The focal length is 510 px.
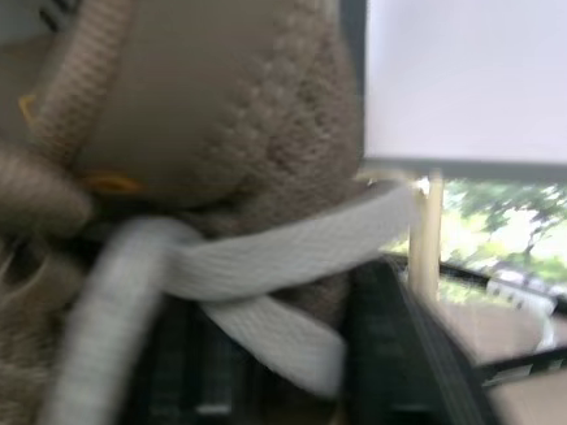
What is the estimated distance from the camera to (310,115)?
6.4 cm

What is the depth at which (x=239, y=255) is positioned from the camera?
6.2cm

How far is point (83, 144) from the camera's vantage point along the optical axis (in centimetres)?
5.6

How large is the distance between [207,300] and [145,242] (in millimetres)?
11

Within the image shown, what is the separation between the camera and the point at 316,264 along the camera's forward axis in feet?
0.209

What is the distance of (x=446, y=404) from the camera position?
64mm

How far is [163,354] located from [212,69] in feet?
0.111

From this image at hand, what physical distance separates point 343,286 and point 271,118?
27 mm

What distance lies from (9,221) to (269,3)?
41 millimetres

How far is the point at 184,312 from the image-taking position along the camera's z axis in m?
0.064

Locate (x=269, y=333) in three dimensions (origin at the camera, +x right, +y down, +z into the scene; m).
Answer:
(-0.002, 0.015, 0.064)

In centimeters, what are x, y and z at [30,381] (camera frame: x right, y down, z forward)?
(-3.8, 2.5, 7.3)

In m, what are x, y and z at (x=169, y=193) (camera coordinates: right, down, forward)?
(-0.014, -0.002, 0.062)

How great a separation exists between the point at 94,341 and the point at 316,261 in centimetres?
2.8

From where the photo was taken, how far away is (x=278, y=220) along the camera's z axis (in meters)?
0.065

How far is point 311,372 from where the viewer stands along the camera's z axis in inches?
2.69

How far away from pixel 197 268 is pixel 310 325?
1.7 cm

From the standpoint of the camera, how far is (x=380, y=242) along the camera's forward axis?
0.068m
